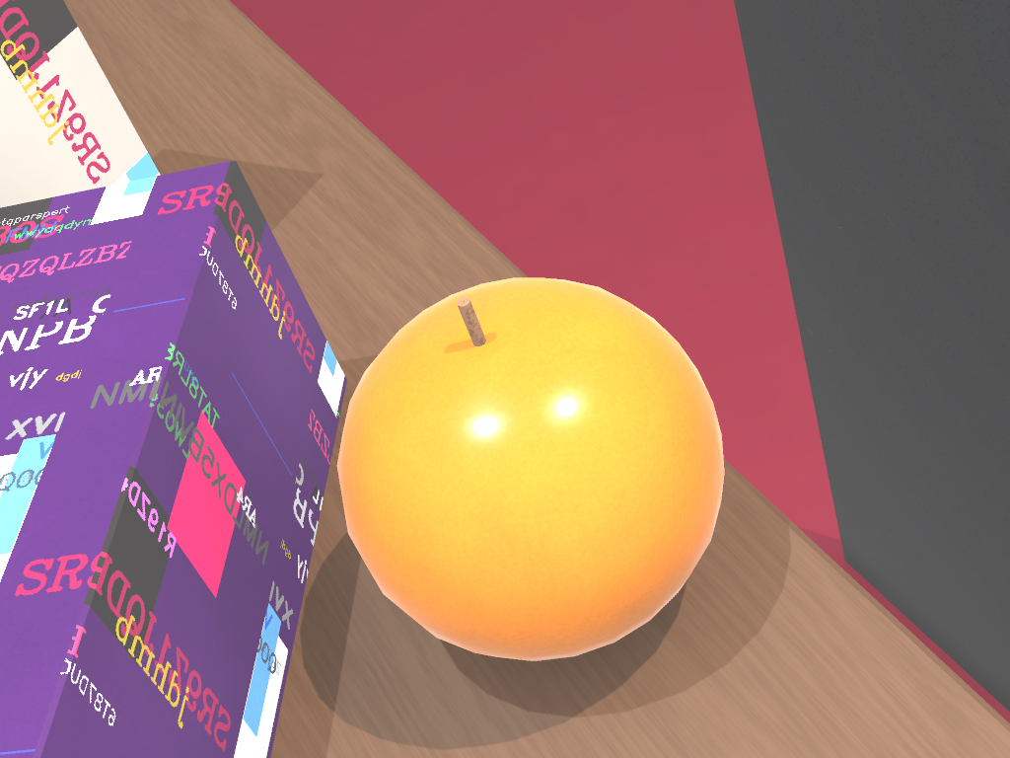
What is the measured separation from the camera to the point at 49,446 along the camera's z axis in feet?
0.91

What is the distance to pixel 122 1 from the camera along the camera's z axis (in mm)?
584

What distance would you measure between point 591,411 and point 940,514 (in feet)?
2.51

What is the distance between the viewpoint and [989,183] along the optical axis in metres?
0.70

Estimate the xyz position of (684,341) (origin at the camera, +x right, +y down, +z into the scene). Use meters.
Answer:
(0.174, -0.037, 1.414)

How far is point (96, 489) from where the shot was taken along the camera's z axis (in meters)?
0.26

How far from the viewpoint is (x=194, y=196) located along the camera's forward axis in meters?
0.32

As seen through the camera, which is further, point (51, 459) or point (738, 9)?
point (738, 9)

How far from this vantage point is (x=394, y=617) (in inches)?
12.61

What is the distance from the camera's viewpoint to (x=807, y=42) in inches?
30.80

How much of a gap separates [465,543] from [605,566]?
0.083 feet

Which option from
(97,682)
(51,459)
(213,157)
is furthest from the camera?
(213,157)

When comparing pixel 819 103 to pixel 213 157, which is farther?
pixel 819 103

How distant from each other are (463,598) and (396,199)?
0.640ft

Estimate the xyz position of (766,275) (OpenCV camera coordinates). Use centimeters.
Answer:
(26.1, -10.3, 144.6)

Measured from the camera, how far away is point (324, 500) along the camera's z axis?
35.2 cm

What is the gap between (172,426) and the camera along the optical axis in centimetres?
28.2

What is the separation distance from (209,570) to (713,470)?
0.10 metres

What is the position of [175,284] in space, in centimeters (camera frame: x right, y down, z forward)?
(-6.9, -2.0, 30.2)

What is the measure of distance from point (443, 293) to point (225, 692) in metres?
0.14

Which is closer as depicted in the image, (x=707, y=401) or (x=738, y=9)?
(x=707, y=401)

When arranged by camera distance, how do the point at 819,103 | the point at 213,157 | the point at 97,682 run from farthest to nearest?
1. the point at 819,103
2. the point at 213,157
3. the point at 97,682

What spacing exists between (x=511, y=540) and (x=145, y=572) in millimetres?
67
